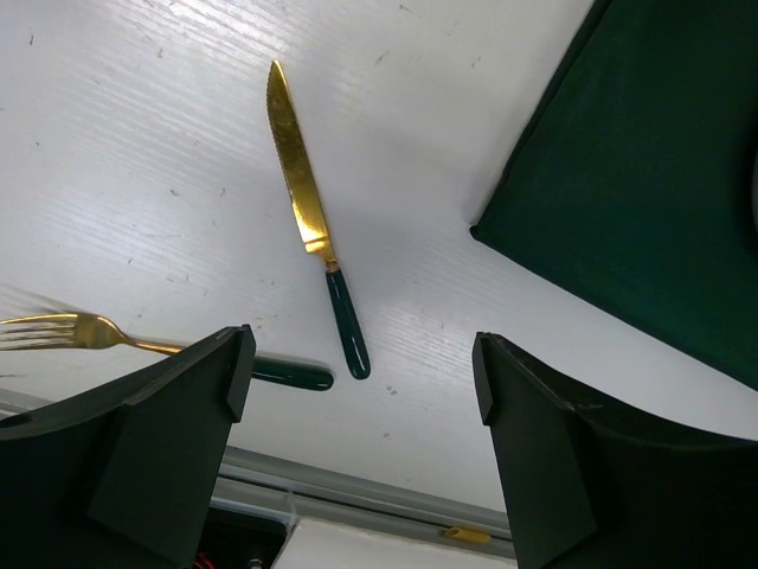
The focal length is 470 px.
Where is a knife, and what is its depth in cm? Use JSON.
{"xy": [288, 139], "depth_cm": 25.0}
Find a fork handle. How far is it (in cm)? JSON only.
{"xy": [301, 376], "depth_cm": 30.6}
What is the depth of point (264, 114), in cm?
24.4
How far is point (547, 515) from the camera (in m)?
0.090
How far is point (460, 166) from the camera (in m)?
0.270
